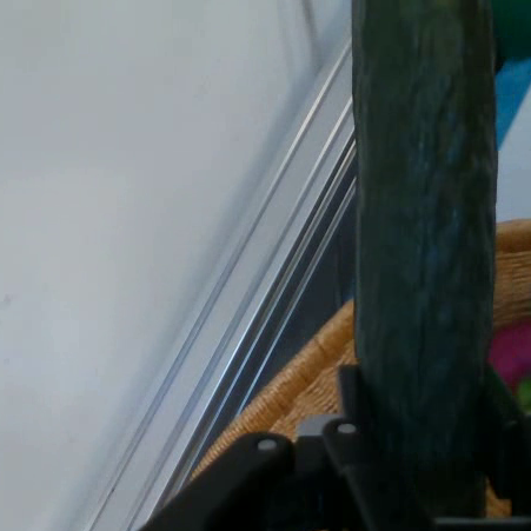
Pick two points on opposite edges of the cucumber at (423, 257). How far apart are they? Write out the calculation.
Actual size ≈ 3.0 cm
Edges: (356, 258), (493, 257)
Size in the image = √((493 - 356)² + (258 - 257)²) = 137 px
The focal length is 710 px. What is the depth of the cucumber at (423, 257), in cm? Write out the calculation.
Distance from the camera = focal length × actual size / size in the image = 710 × 3.0 / 137 = 15.5 cm
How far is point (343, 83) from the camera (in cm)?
62.5
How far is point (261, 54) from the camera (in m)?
0.585
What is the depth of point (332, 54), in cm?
64.4
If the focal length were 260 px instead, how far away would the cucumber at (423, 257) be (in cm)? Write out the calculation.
Distance from the camera = focal length × actual size / size in the image = 260 × 3.0 / 137 = 5.7 cm
